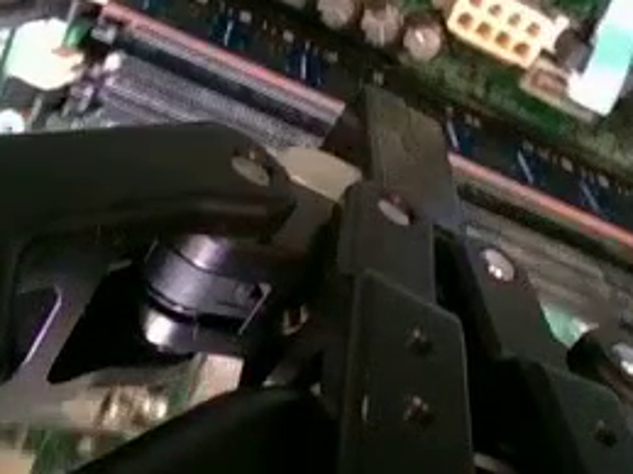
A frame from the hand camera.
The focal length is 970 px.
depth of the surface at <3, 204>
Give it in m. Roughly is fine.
0.09 meters.
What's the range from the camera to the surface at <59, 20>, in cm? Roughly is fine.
18 centimeters.
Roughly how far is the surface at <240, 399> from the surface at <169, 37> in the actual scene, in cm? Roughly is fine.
10 centimeters.
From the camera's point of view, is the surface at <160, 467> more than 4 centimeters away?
Yes.
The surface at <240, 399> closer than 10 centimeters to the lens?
Yes.
